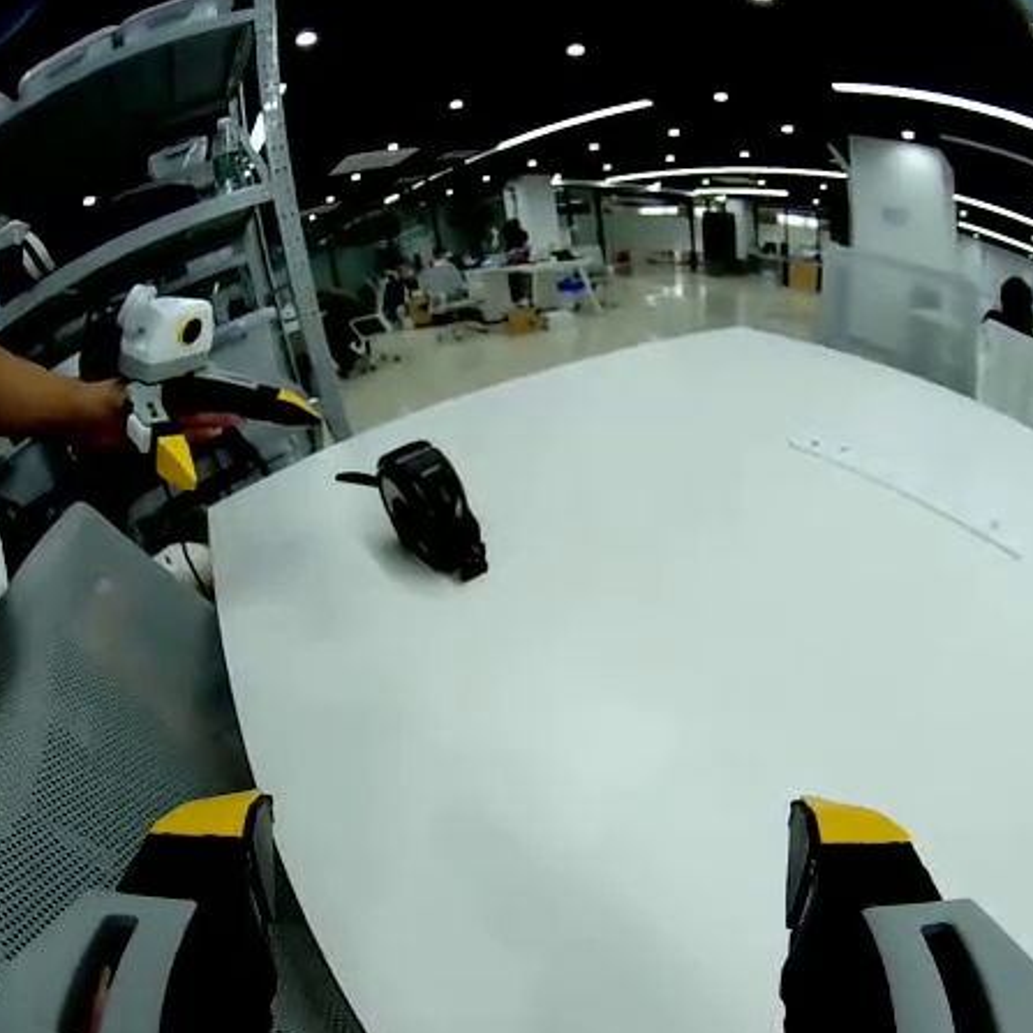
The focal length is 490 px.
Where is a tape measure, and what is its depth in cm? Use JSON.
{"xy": [428, 498], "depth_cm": 34.4}
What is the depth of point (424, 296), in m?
4.765
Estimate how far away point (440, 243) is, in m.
5.016
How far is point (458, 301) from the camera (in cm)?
470.8
